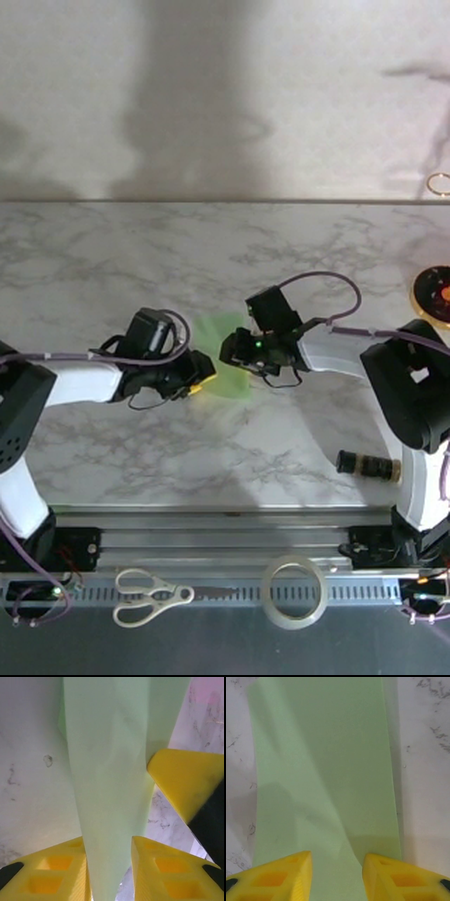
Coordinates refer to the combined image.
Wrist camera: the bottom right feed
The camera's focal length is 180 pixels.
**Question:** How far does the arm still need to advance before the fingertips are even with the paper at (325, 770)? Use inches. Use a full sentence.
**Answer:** Along the gripper's pointing direction, the paper at (325, 770) lies ahead of the fingertips by 1.0 in.

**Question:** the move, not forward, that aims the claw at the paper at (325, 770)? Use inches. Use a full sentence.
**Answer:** Lining the jaws up with the paper at (325, 770) requires a translation of 0.3 in left and 1.6 in up.

